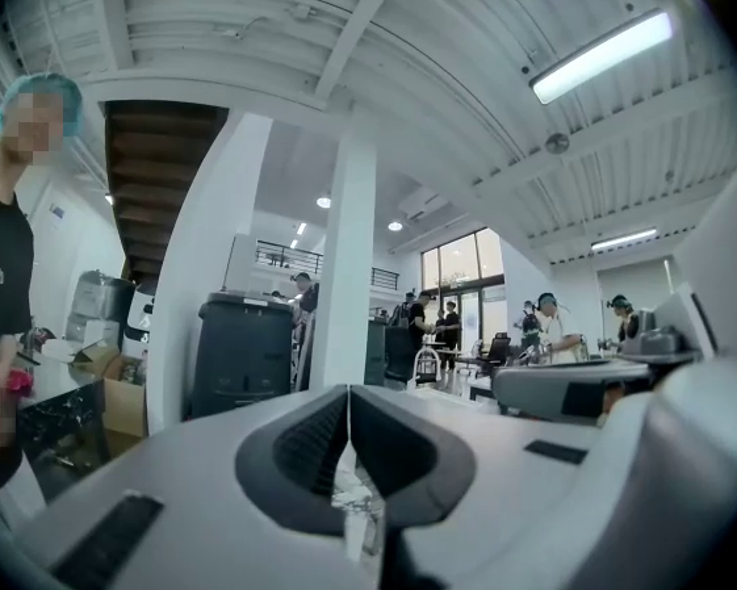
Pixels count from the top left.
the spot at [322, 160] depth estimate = 14 feet
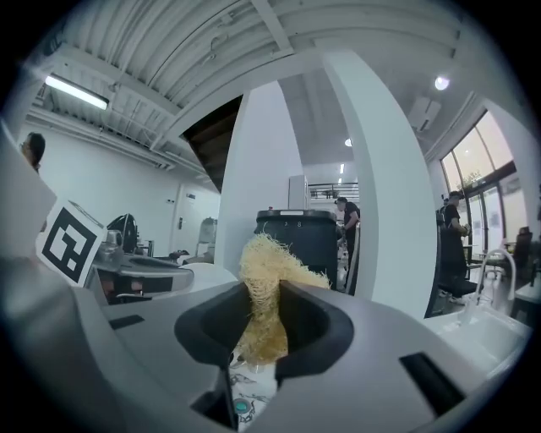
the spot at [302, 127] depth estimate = 13 feet
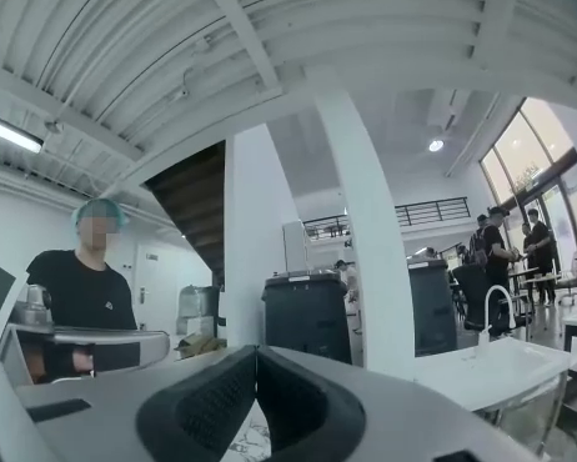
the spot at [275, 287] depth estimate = 4 feet
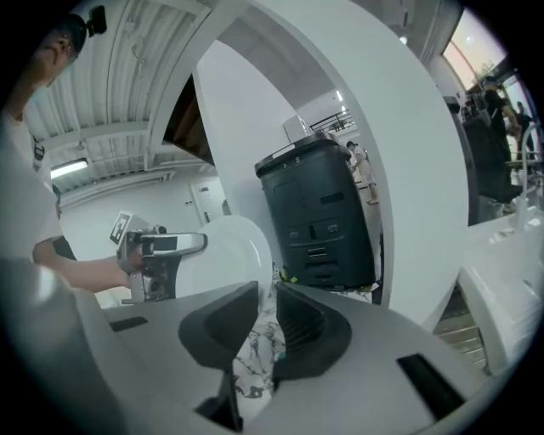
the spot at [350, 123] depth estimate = 11 feet
